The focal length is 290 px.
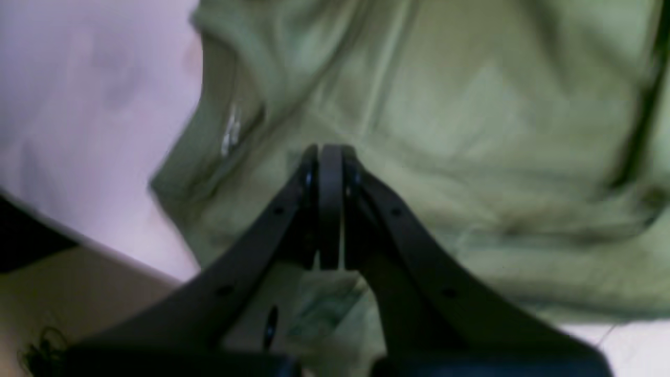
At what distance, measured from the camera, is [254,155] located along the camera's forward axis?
207 millimetres

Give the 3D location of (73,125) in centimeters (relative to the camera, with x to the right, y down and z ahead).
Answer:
(-22.9, -5.5, 24.7)

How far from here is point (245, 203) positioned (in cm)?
20.8

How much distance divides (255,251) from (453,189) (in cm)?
16.8

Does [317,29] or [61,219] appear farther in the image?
[61,219]

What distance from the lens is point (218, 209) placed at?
208 millimetres

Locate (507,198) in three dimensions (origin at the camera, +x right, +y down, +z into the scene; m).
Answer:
(0.118, 0.006, 0.196)

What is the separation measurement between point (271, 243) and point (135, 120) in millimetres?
234

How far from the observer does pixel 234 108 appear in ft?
0.651

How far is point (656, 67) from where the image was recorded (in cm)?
16.8

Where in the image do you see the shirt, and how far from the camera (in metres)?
(471, 131), 0.199 metres

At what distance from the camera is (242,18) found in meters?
0.184

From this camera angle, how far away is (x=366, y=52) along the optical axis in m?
0.191

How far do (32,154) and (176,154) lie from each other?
0.530 feet

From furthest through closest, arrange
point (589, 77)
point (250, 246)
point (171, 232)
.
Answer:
point (171, 232) → point (589, 77) → point (250, 246)

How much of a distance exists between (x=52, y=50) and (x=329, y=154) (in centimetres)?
28.6

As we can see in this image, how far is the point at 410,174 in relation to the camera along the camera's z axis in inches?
8.04

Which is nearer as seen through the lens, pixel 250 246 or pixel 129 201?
pixel 250 246
